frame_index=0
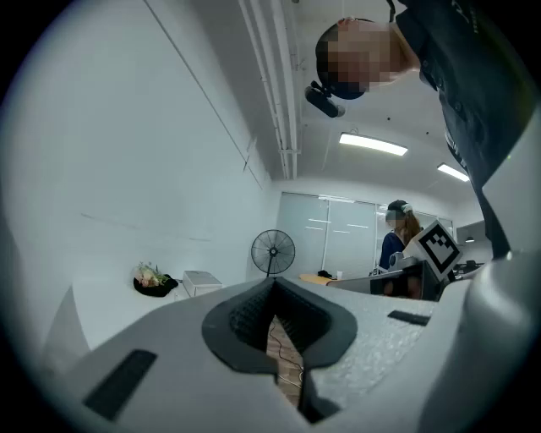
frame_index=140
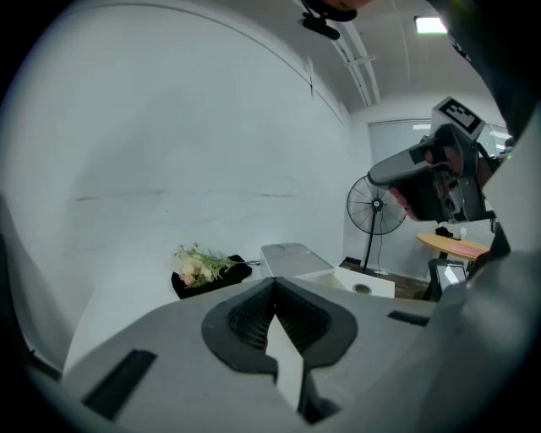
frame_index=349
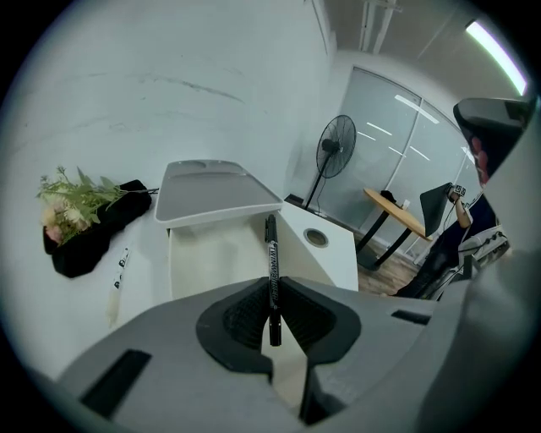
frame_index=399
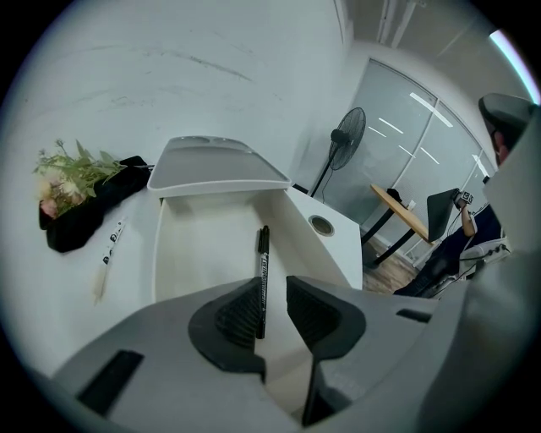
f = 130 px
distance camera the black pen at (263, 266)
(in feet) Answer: 0.5 feet
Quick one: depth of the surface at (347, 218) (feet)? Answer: 1.2 feet
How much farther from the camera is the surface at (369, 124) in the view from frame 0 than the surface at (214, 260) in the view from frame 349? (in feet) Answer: 5.3 feet
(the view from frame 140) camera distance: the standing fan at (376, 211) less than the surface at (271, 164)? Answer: no
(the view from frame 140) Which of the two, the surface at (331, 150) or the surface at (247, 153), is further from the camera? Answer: the surface at (331, 150)
